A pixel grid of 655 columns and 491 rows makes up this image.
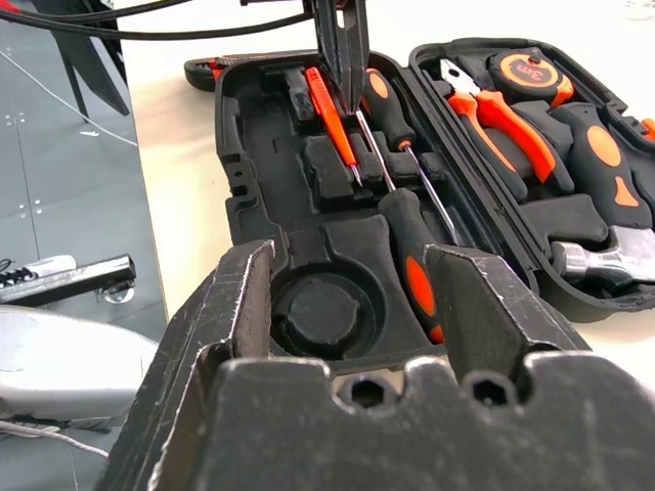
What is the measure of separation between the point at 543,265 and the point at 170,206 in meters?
0.215

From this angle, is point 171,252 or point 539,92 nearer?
point 171,252

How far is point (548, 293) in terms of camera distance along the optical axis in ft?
0.692

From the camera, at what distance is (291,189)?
0.252m

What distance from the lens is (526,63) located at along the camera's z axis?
12.72 inches

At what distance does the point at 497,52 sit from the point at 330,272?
260 mm

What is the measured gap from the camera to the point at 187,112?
1.012ft

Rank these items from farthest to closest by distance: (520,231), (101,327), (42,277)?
(42,277) > (101,327) > (520,231)

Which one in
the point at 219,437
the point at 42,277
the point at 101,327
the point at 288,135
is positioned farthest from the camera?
the point at 42,277

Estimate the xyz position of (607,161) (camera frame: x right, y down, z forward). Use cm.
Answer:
(18.0, -5.3, 25.9)

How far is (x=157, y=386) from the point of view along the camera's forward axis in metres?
0.065

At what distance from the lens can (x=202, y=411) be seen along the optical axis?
0.065m

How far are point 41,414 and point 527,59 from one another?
495mm

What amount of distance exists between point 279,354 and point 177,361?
117mm

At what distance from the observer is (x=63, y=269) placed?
100.5 centimetres

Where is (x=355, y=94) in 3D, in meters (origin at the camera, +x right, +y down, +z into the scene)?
(0.019, -0.092, 0.252)

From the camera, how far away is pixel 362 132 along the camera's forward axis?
0.903 ft

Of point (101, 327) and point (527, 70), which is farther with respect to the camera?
point (101, 327)

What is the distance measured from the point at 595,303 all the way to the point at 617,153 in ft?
0.392

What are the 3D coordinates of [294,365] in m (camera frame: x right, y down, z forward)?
(-0.005, 0.019, 0.062)

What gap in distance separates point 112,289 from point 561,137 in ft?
3.343

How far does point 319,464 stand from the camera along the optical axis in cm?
4.7
